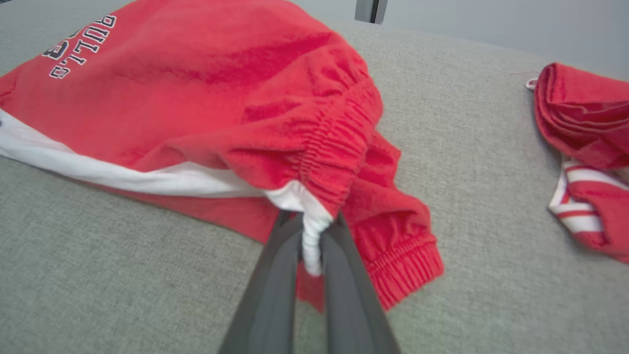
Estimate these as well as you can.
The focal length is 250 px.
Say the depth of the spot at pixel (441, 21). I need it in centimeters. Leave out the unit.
51.1
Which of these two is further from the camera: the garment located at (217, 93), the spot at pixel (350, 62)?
garment located at (217, 93)
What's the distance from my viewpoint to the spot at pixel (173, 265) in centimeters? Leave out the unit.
11.9
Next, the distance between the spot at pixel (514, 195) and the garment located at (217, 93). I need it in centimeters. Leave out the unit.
17.5
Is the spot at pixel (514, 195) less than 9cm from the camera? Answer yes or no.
no
